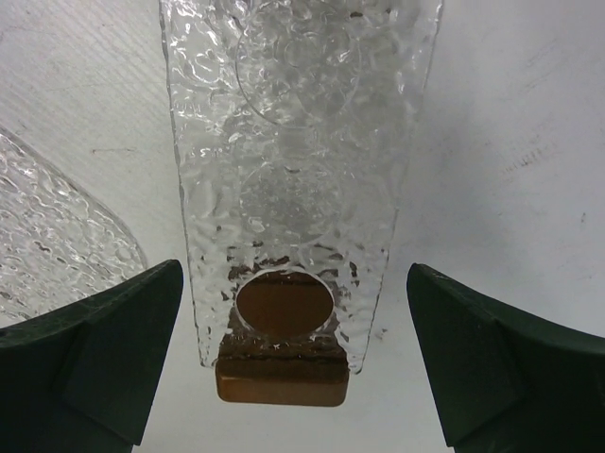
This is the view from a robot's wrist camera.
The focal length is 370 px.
Question: I'd like to know the distance between point column 316, row 227 and point column 254, row 243. [centimetres] Tell me briefly.
Answer: I get 2.3 centimetres.

Question: How far into the scene is point column 316, row 227, counting from the camera? [centimetres] Tell me briefly.
Answer: Close to 13.0 centimetres.

Question: How far off is point column 293, row 150 from whoever took this picture? [centimetres] Tell me briefly.
Answer: 11.6 centimetres, roughly.

Question: Is point column 254, row 243 nearer the camera than point column 524, row 85 is?
Answer: Yes.

Question: Tell me which of point column 468, row 192 and point column 503, row 373 sits nearer to the lens. Tell me briefly.
Answer: Point column 503, row 373 sits closer.

Question: What depth does the camera see point column 537, row 87 at? [centimetres] Tell me briefly.
Answer: Estimated at 17.0 centimetres.

